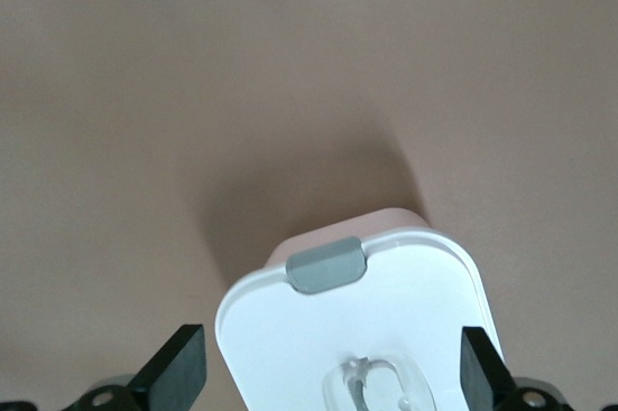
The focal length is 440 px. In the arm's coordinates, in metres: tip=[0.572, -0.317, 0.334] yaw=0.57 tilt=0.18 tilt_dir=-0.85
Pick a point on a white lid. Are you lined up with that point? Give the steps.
White lid: at (295, 348)
Where the gripper would land: (342, 163)
Offset right in the image: about -0.043 m
Offset up in the image: about -0.132 m
Image right, in the arm's axes = (cos(yaw), sin(yaw)) = (cos(0.57), sin(0.57)) = (0.842, 0.540)
Image up, in the arm's axes = (-sin(yaw), cos(yaw)) = (-0.540, 0.842)
Move = offset right * image right + offset up * image up = -0.043 * (0.842, 0.540) + (-0.132) * (-0.540, 0.842) = (0.035, -0.134) m
New position = tip + move = (0.572, -0.317) + (0.035, -0.134) = (0.607, -0.451) m
Length of the move = sqrt(0.035^2 + (-0.134)^2) = 0.138 m
Lined up (within 0.02 m)? 0.138 >= 0.02, so no
